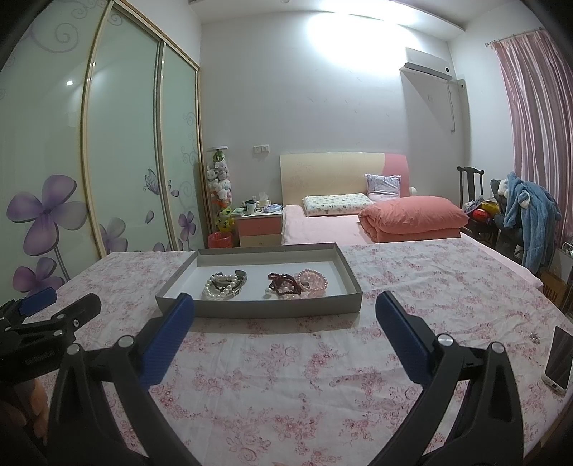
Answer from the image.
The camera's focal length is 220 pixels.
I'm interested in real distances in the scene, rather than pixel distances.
The distance separating the spot at [417, 147] and the spot at [136, 167] is roughly 2.90 m.
The range from the camera to the spot at [417, 147] is 2.22 m.
Of the spot at [344, 159] and the spot at [211, 408], the one sitting further away is the spot at [344, 159].
For the spot at [136, 167] versus the spot at [125, 260], closer to the camera is the spot at [125, 260].
The estimated depth of the spot at [424, 280] from the camera is 0.36 m.
